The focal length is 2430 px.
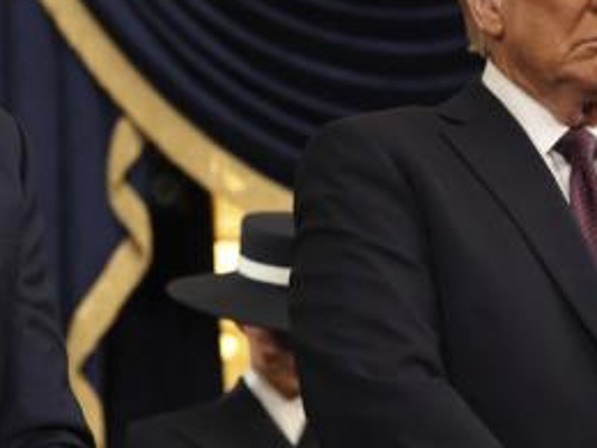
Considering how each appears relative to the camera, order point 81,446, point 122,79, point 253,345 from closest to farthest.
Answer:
point 81,446, point 253,345, point 122,79

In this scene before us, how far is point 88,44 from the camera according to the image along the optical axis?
21.8ft

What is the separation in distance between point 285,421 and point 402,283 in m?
1.87

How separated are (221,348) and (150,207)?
1.56 ft

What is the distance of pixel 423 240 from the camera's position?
110 inches

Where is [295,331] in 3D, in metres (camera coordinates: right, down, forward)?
(0.00, 0.12, 2.81)

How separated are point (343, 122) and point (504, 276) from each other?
0.31 m

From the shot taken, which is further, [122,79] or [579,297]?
[122,79]

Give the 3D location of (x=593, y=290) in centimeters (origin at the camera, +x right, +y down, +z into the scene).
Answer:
(33, 7, 275)

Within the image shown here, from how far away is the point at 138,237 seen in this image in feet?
21.8

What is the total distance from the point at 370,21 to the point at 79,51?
827 mm

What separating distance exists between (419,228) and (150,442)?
184cm

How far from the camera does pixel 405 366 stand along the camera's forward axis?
8.75 feet

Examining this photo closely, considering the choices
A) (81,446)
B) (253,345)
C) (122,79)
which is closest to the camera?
(81,446)

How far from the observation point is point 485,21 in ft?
9.92

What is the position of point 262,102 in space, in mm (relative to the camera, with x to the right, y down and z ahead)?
(-98, -336, 6721)

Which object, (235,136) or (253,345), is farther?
(235,136)

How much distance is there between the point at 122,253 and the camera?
21.7 ft

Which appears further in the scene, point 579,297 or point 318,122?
point 318,122

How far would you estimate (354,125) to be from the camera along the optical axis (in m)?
2.92

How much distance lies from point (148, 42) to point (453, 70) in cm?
87

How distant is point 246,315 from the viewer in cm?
452

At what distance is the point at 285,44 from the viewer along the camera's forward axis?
6767mm
